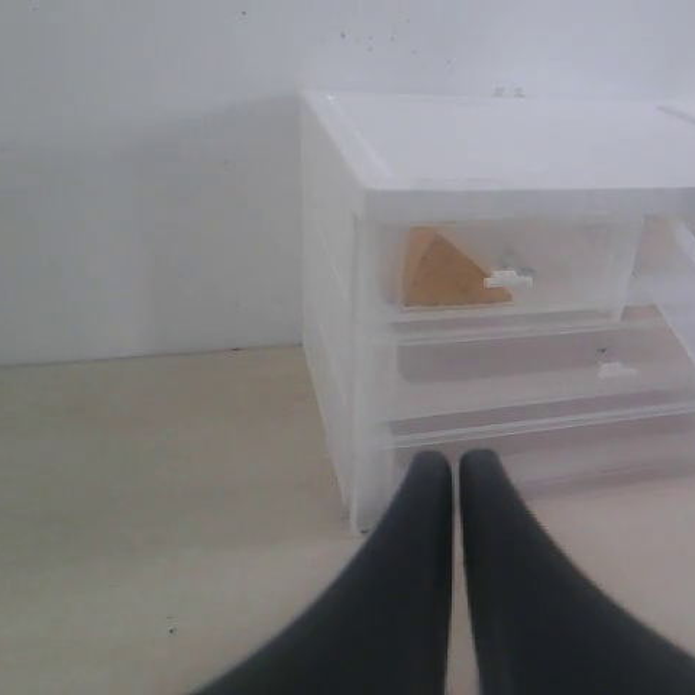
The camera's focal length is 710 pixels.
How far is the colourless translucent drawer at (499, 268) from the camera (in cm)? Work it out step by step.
True span ≈ 17.0 cm
Endpoints: (364, 273), (632, 265)
Apparent span = sqrt((632 - 364)^2 + (273 - 265)^2) = 268 px
Depth = focal length * true span / apparent span = 710 * 17.0 / 268 = 45.0 cm
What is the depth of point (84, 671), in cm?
37.4
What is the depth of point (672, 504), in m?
0.53
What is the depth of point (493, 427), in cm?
48.1
